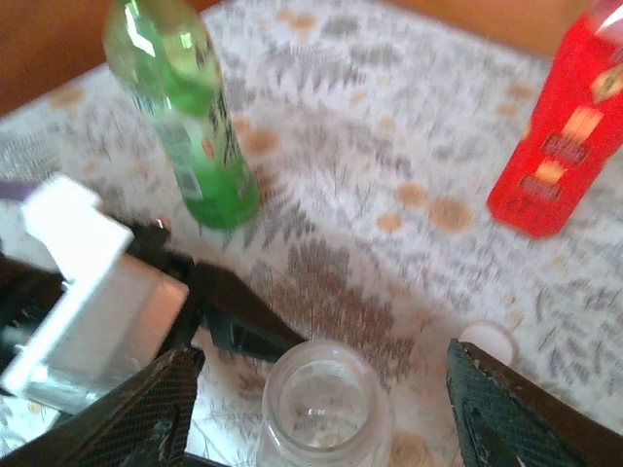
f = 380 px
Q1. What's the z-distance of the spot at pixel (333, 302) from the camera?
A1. 0.31m.

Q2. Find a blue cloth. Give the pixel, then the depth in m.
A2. I can't spot any blue cloth.

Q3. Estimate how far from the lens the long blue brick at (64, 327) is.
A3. I can't spot any long blue brick.

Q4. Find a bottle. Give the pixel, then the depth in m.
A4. (487, 341), 0.28m

